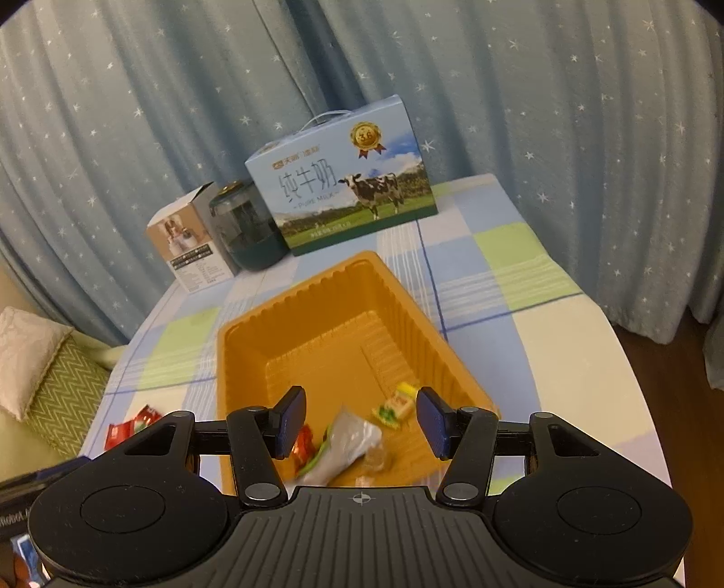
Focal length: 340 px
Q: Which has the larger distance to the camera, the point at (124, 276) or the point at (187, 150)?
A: It's the point at (124, 276).
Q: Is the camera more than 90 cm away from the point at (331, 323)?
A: no
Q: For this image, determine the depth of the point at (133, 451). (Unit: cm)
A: Around 6 cm.
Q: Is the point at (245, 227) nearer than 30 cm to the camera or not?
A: no
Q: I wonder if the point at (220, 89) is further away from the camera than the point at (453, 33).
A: yes
